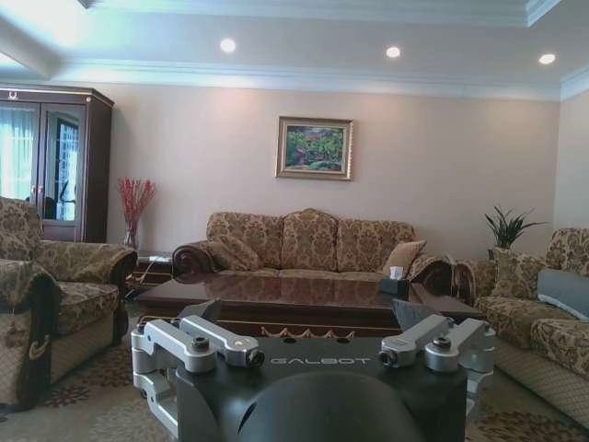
### Is the spot at pixel 37,29 less than 700 centimetres out from the lens? Yes or no?
yes

### Which is nearest the camera out of the spot at pixel 214,250 and the spot at pixel 372,314?
the spot at pixel 372,314

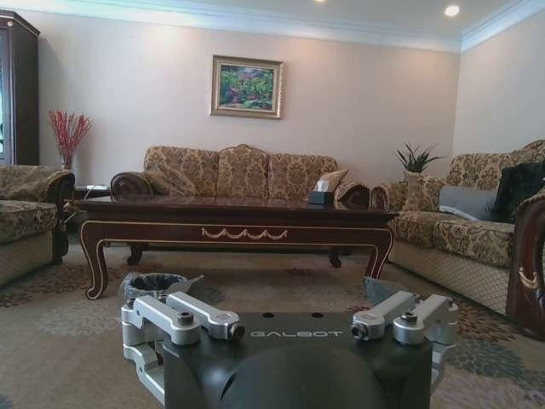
### Is the spot at pixel 523,306 less than 300 centimetres out from the lens? Yes or no?
yes

### Which is nearest the camera out of the spot at pixel 203,125 and the spot at pixel 530,268?
the spot at pixel 530,268

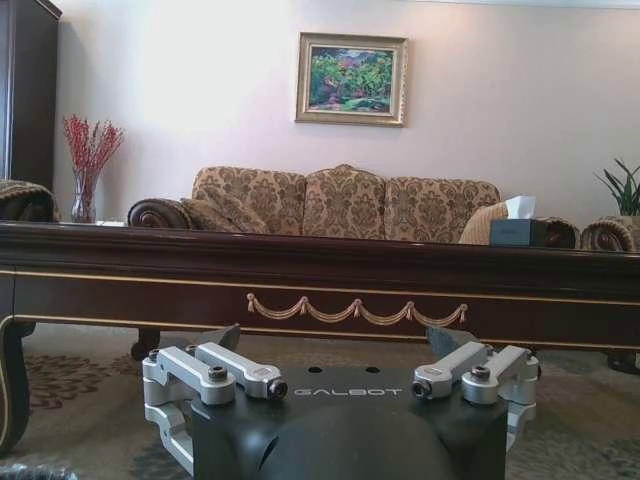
### Is the spot at pixel 395,193 less than 400 centimetres out from the lens? Yes or no?
yes

### Which is nearest the camera out of the spot at pixel 330,169 and the spot at pixel 74,371?
the spot at pixel 74,371

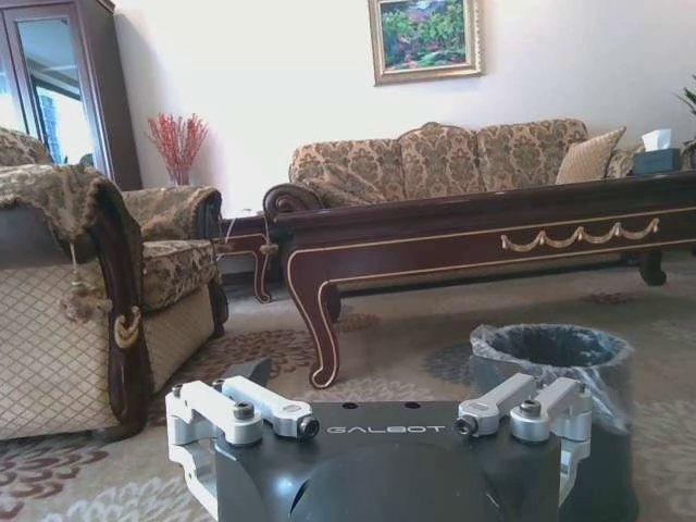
### Is the spot at pixel 389,290 less than 440 centimetres out from the lens? Yes or no?
yes

### Which is nearest the camera out of the spot at pixel 1,367 and the spot at pixel 504,165?
the spot at pixel 1,367

